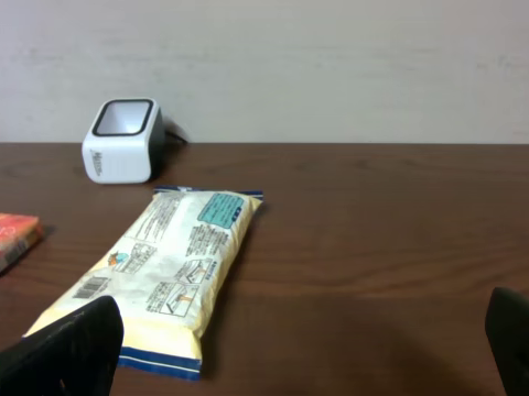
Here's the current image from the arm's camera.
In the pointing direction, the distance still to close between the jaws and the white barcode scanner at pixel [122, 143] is 14.9 inches.
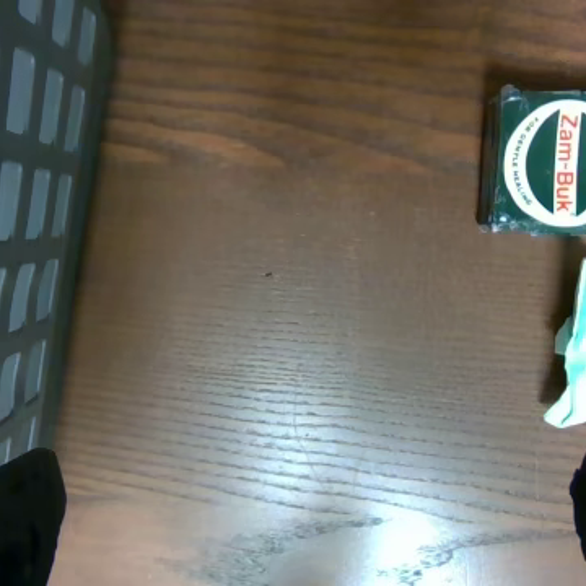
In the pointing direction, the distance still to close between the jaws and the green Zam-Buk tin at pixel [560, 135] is 6.6 inches.
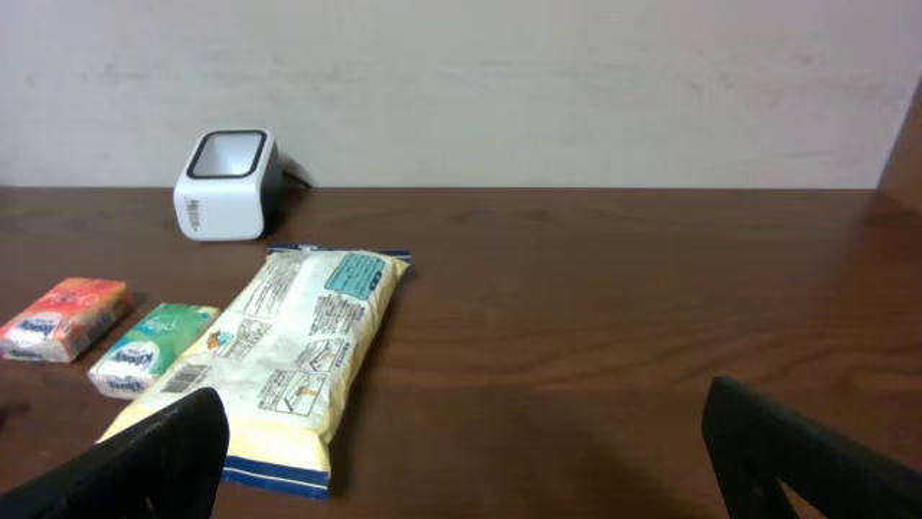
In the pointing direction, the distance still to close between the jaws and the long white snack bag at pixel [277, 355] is 6.6 inches.
